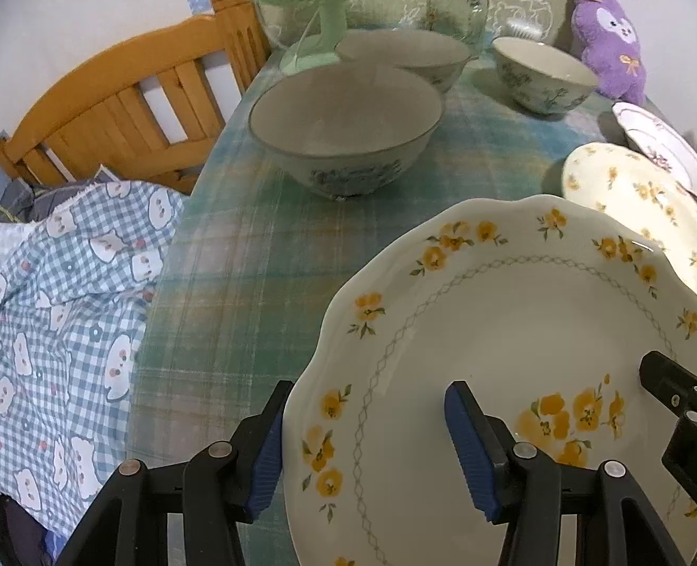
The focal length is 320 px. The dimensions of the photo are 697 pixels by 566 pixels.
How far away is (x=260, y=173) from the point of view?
263mm

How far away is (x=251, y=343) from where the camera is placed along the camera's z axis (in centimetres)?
19.0

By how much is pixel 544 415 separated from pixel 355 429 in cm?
8.2

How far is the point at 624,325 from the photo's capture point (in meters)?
0.115

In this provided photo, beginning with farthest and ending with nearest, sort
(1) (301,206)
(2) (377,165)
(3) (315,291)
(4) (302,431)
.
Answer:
(1) (301,206)
(3) (315,291)
(2) (377,165)
(4) (302,431)

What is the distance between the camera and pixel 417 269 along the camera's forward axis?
12.1 cm

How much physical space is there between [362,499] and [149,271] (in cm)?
55.1

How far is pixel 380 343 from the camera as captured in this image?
11.6cm

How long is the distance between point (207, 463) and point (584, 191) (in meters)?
0.267

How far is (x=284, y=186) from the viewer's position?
0.827ft

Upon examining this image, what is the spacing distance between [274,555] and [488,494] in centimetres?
14.0

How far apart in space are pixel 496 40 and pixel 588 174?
191 millimetres

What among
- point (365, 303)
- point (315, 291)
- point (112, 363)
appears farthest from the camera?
point (112, 363)

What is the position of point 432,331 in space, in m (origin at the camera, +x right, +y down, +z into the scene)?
(0.033, 0.019, 0.124)

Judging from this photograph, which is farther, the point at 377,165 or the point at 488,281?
the point at 377,165

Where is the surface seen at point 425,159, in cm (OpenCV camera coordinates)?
(6.3, -10.5, 25.3)

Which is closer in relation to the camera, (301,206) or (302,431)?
(302,431)

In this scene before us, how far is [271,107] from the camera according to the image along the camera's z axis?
0.652 feet

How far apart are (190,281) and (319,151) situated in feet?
0.439

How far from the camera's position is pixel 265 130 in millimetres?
188

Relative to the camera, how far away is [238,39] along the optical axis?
0.413 m

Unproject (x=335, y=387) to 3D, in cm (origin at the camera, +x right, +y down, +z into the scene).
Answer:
(-0.5, 3.5, 10.4)

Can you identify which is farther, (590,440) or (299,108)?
(299,108)
